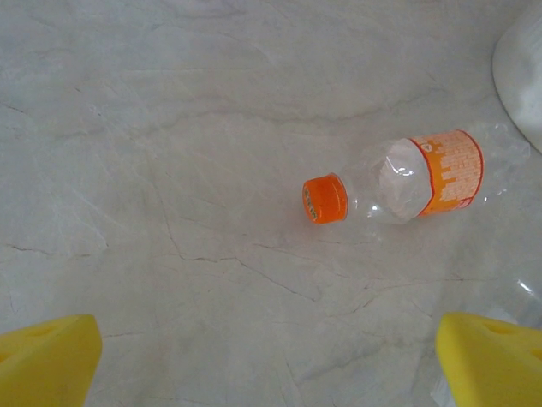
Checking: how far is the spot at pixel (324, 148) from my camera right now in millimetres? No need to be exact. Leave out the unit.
271
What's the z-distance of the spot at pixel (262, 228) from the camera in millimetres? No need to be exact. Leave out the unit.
236
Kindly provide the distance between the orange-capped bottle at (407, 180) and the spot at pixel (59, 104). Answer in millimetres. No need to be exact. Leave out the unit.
250
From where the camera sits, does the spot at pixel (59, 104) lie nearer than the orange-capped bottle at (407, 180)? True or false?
false
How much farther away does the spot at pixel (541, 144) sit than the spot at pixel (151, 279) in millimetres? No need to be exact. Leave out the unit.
96
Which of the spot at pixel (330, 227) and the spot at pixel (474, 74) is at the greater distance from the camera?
spot at pixel (474, 74)
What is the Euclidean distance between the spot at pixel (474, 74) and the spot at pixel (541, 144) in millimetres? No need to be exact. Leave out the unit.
92
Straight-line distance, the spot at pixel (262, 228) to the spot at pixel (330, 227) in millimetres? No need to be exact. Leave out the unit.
50
